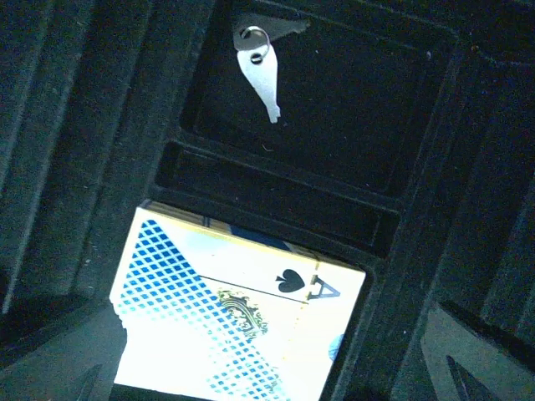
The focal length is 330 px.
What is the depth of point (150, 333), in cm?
12.5
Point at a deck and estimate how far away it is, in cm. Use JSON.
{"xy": [234, 317], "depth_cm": 12.7}
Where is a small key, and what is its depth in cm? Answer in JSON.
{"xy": [261, 73], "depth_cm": 14.5}
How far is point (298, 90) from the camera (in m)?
0.145
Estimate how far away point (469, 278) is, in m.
0.144
